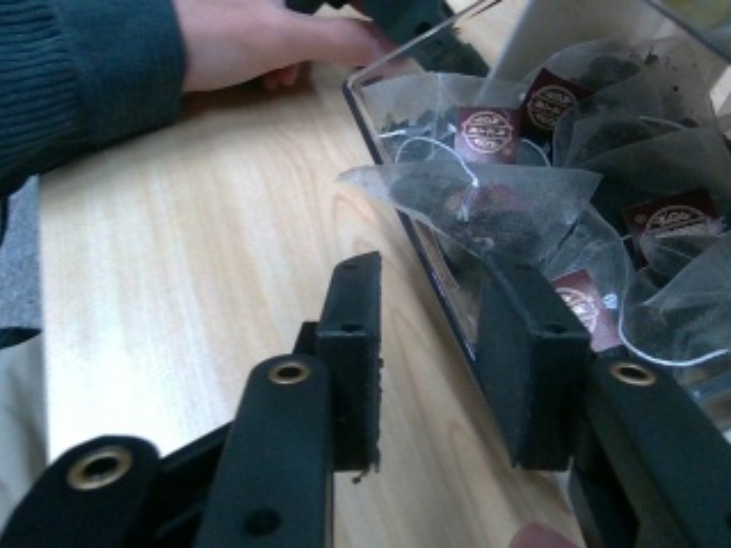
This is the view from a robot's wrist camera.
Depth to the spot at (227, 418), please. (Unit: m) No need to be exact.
Roughly 0.17 m from the viewpoint.
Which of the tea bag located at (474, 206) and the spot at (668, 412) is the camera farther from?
Probably the tea bag located at (474, 206).
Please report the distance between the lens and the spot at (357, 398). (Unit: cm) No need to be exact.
8 cm from the camera.
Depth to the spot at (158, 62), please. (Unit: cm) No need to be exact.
Depth: 22 cm.
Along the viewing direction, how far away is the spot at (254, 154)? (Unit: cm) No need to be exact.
25 cm or so.
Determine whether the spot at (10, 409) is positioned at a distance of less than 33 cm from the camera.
Yep.
